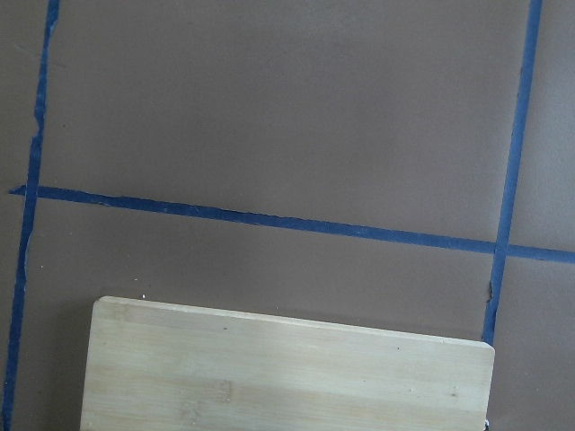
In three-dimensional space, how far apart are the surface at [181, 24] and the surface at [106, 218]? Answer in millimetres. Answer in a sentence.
That's roughly 176 millimeters.

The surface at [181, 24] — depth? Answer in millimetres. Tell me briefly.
350 millimeters, roughly.

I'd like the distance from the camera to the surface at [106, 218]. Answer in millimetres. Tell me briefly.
Close to 353 millimeters.

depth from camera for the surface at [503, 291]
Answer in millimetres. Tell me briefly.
361 millimeters, roughly.

